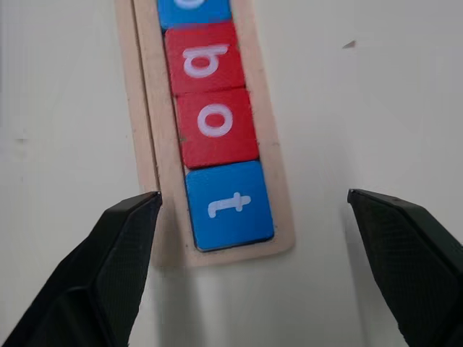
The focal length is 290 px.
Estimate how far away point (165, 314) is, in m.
0.12
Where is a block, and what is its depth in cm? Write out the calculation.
Location: (230, 213)
Edges: (223, 166), (236, 245)
Span in pixels = √((236 - 223)² + (245 - 166)²) = 80 px
Physical span ≈ 3.3 cm
Distance = focal length · physical span / span in pixels = 290 · 3.3 / 80 = 12.0 cm
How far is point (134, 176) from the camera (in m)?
0.12
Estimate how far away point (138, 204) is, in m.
0.08
